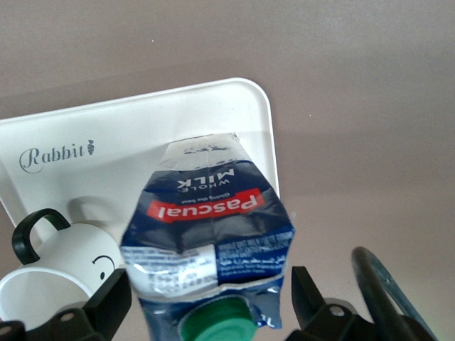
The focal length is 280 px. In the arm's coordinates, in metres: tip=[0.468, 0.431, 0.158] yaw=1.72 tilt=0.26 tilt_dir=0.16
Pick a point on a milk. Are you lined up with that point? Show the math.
Milk: pixel (214, 227)
Where the gripper would land: (217, 173)
Gap right in the image: about 0.004 m
Gap up in the image: about 0.046 m (measured parallel to the ground, though from here the point appears below the landing spot)
Image right, in the arm's axes = (cos(yaw), sin(yaw)) = (cos(1.72), sin(1.72)) = (-0.149, 0.989)
Image up, in the arm's axes = (-sin(yaw), cos(yaw)) = (-0.989, -0.149)
Move = gap right * image right + gap up * image up = 0.004 * (-0.149, 0.989) + 0.046 * (-0.989, -0.149) = (-0.046, -0.003) m
New position = tip + move = (0.468, 0.431) + (-0.046, -0.003) = (0.422, 0.428) m
Length of the move = sqrt((-0.046)^2 + (-0.003)^2) = 0.046 m
Lined up (within 0.02 m)? 0.046 >= 0.02, so no
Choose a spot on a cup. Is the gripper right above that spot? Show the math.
Cup: pixel (65, 262)
Where the gripper would land: (217, 173)
Gap right in the image: about -0.138 m
Gap up in the image: about -0.050 m
Image right, in the arm's axes = (cos(yaw), sin(yaw)) = (cos(1.72), sin(1.72)) = (-0.149, 0.989)
Image up, in the arm's axes = (-sin(yaw), cos(yaw)) = (-0.989, -0.149)
Move = gap right * image right + gap up * image up = -0.138 * (-0.149, 0.989) + (-0.050) * (-0.989, -0.149) = (0.070, -0.129) m
New position = tip + move = (0.468, 0.431) + (0.070, -0.129) = (0.538, 0.302) m
Length of the move = sqrt(0.070^2 + (-0.129)^2) = 0.147 m
Lined up (within 0.02 m)? 0.147 >= 0.02, so no
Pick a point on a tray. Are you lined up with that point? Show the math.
Tray: pixel (142, 134)
Where the gripper would land: (217, 173)
Gap right in the image: about -0.075 m
Gap up in the image: about 0.050 m
Image right, in the arm's axes = (cos(yaw), sin(yaw)) = (cos(1.72), sin(1.72)) = (-0.149, 0.989)
Image up, in the arm's axes = (-sin(yaw), cos(yaw)) = (-0.989, -0.149)
Move = gap right * image right + gap up * image up = -0.075 * (-0.149, 0.989) + 0.050 * (-0.989, -0.149) = (-0.038, -0.082) m
New position = tip + move = (0.468, 0.431) + (-0.038, -0.082) = (0.430, 0.349) m
Length of the move = sqrt((-0.038)^2 + (-0.082)^2) = 0.090 m
Lined up (within 0.02 m)? 0.090 >= 0.02, so no
